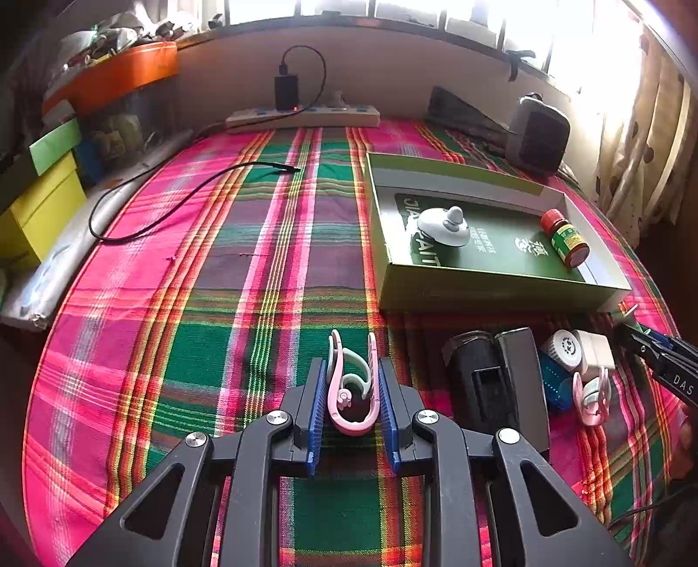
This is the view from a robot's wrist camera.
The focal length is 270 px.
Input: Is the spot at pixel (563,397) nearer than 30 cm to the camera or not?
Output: yes
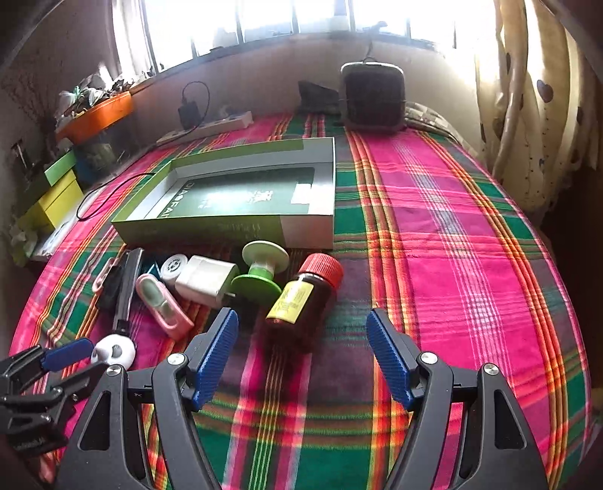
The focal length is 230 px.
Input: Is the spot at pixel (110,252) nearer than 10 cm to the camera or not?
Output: no
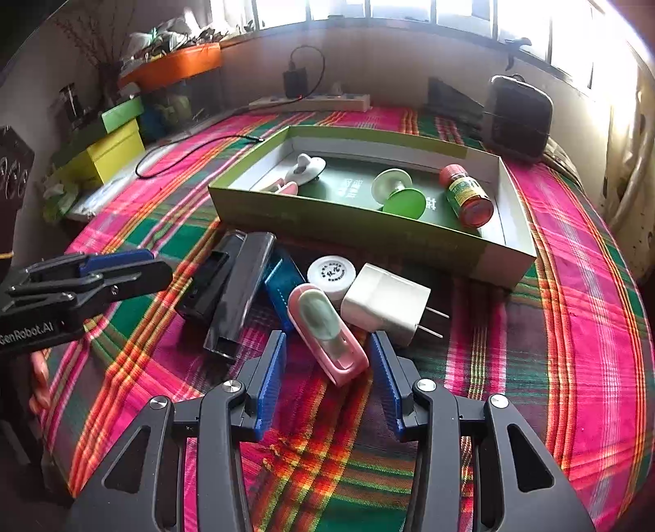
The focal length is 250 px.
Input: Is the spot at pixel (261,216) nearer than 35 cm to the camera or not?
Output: yes
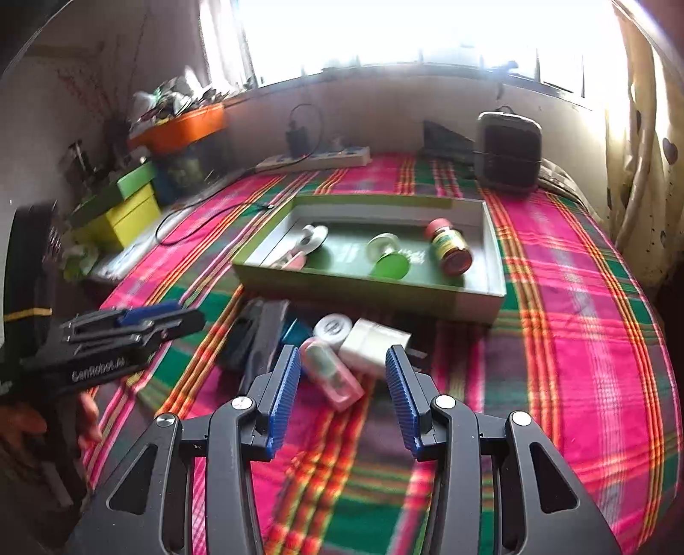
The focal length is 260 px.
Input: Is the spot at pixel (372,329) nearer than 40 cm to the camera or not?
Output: yes
